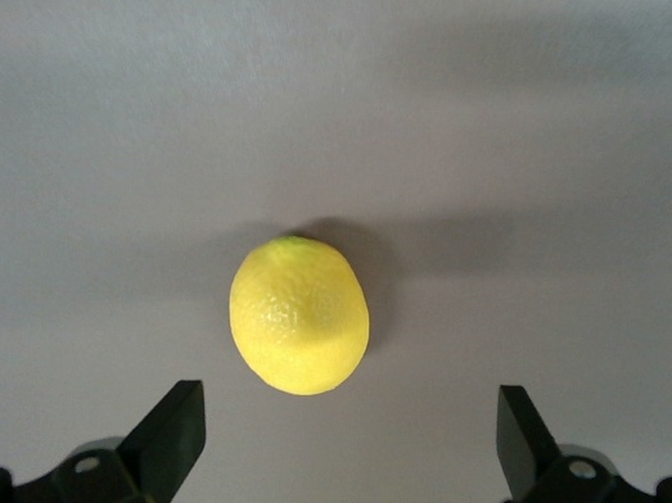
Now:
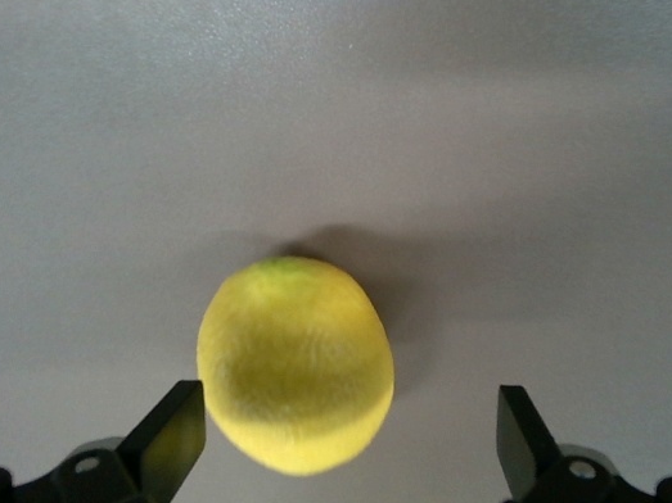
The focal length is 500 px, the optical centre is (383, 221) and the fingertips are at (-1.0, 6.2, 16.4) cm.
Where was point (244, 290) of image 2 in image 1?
[266, 257]
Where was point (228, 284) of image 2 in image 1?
[252, 253]
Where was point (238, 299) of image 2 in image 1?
[262, 262]
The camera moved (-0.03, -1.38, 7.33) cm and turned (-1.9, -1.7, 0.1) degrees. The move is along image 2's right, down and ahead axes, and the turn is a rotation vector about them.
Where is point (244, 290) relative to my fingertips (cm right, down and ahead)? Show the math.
Same point in image 1: (266, 257)
Lens distortion: small
Without the rotation = (266, 257) rotated by (1.9, 1.7, -0.1) degrees = (282, 240)
Disparity in y = 240 - 290 = -50 px
Pixels from centre = 240 - 221 = 19 px
Depth = (focal length × move down - pixels from centre × move ahead) / disparity = (500 × (-1.38) - 19 × 7.33) / (-50) = (-690 - 139.27) / (-50) = -829.27 / (-50) = 16.6 cm
Right of the camera = (x - centre x) × depth / focal length = (244 - 383) × 16.6 / 500 = -4.6 cm
Down from the camera = (y - centre y) × depth / focal length = (290 - 221) × 16.6 / 500 = 2.3 cm
Offset = (right, down, depth) - fingertips = (-4.6, 2.3, 16.6) - (-1.0, 6.2, 16.4) = (-3.6, -3.9, 0.2) cm
Between the fingers? no
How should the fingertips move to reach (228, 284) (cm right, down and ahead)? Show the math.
Same point in image 1: (252, 253)
Lens distortion: small
Without the rotation = (252, 253) rotated by (1.9, 1.7, -0.1) degrees = (268, 236)
Disparity in y = 236 - 284 = -48 px
Pixels from centre = 236 - 221 = 15 px
Depth = (focal length × move down - pixels from centre × move ahead) / disparity = (500 × (-1.38) - 15 × 7.33) / (-48) = (-690 - 109.95) / (-48) = -799.95 / (-48) = 16.7 cm
Right of the camera = (x - centre x) × depth / focal length = (228 - 383) × 16.7 / 500 = -5.2 cm
Down from the camera = (y - centre y) × depth / focal length = (284 - 221) × 16.7 / 500 = 2.1 cm
Offset = (right, down, depth) - fingertips = (-5.2, 2.1, 16.7) - (-1.0, 6.2, 16.4) = (-4.2, -4.1, 0.3) cm
Between the fingers? no
